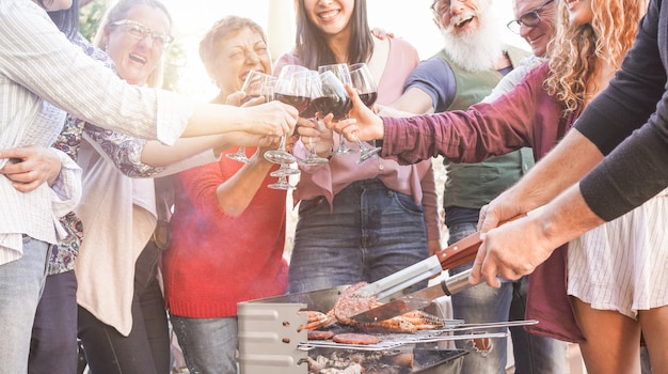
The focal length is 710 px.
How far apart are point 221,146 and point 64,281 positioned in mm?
560

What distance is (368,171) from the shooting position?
2090 mm

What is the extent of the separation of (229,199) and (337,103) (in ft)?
1.77

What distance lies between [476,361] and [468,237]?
0.97m

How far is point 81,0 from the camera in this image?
190cm

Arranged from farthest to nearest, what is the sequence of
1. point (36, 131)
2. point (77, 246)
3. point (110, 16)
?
1. point (110, 16)
2. point (77, 246)
3. point (36, 131)

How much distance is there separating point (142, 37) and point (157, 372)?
926 mm

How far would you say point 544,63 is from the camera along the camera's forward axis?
5.70ft

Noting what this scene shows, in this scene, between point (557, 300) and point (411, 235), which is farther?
point (411, 235)

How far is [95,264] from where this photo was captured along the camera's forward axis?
1.89 meters

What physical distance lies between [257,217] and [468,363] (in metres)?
0.78

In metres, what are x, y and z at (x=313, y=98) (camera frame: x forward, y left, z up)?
(1.68, 0.05, 0.21)

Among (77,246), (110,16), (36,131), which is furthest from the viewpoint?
(110,16)

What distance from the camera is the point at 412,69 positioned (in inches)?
87.2

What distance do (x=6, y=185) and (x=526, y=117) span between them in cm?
117

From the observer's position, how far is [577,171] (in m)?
1.36

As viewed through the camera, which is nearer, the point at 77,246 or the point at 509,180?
the point at 77,246

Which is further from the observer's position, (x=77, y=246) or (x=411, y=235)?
(x=411, y=235)

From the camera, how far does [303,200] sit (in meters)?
2.13

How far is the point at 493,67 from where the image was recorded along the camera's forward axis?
2281mm

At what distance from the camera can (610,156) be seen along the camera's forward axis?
3.27 feet

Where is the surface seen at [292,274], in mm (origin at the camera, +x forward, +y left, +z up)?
(2127, 123, -259)

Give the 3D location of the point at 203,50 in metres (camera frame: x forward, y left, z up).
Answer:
(2.18, 0.40, 0.42)
